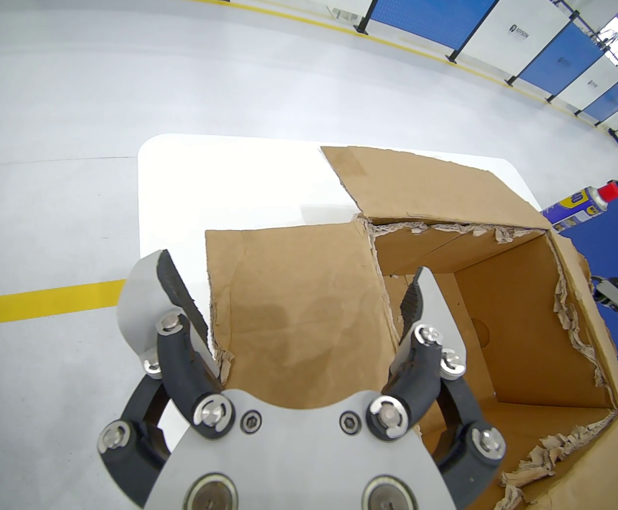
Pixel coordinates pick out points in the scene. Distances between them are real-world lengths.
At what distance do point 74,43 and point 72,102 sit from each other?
1.813 feet

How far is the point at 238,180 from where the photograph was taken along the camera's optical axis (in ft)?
1.166

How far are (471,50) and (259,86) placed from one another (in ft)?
10.132

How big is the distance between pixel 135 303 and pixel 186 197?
0.269 m

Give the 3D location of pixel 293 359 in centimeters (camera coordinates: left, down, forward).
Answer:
(0.9, 5.9, 13.0)

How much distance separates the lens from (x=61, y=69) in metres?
1.094

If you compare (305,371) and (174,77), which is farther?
(174,77)

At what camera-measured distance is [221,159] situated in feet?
1.179

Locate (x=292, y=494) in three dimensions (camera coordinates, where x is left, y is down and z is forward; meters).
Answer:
(0.003, 0.051, 0.046)

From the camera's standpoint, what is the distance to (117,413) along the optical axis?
67.8 cm

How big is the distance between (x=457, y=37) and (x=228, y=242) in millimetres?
4014

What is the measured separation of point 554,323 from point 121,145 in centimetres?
154.5

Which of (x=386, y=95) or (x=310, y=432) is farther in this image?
(x=386, y=95)

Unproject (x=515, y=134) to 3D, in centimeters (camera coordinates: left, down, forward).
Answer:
(-231.2, -135.0, 256.9)

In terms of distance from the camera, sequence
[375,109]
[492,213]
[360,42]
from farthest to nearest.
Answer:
1. [360,42]
2. [375,109]
3. [492,213]

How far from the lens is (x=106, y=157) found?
0.993m

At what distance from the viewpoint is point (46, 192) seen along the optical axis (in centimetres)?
85.3

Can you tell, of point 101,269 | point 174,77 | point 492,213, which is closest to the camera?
point 492,213

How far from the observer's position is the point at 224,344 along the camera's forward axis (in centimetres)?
12.7

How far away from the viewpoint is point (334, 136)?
1.539m

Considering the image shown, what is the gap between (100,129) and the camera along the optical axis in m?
1.037

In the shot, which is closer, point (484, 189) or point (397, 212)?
point (397, 212)

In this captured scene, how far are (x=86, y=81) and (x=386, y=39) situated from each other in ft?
9.208
